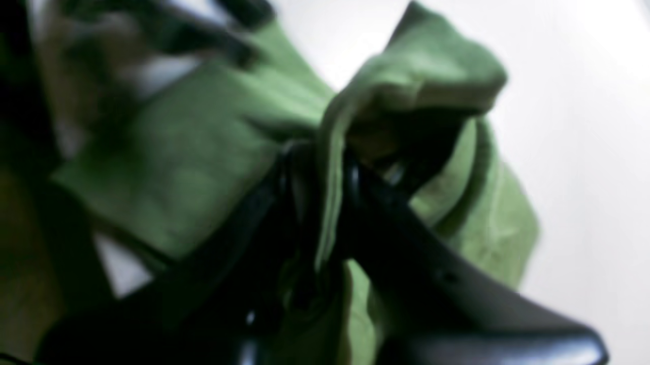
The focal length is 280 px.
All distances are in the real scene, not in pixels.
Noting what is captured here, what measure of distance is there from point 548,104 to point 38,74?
38.0 centimetres

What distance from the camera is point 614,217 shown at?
0.817 ft

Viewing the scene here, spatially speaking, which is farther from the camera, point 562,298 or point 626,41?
point 626,41

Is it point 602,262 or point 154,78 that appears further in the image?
point 602,262

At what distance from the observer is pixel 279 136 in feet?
0.510

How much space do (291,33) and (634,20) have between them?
39.2cm

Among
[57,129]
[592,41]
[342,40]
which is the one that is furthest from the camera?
[592,41]

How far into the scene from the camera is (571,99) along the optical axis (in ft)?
0.862

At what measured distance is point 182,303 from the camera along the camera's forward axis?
48 mm

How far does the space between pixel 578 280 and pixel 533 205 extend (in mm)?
72

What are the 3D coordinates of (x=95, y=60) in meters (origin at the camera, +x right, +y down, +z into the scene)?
(-0.133, -0.071, 0.158)

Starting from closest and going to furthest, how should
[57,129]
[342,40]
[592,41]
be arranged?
[57,129] < [342,40] < [592,41]

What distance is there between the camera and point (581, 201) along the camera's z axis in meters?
0.245

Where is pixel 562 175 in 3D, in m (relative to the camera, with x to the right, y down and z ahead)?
(0.210, -0.006, 0.245)

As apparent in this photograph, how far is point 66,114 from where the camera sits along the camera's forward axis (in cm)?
15.1

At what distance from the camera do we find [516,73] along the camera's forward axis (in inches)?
9.95

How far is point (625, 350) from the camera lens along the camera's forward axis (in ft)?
0.743

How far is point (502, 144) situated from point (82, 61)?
30.3cm

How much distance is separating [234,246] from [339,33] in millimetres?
196

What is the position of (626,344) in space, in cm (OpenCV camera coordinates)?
(25.3, 13.6, 22.8)

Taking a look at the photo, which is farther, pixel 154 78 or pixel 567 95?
pixel 567 95

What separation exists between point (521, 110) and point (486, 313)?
264 millimetres

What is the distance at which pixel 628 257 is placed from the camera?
24.4 cm
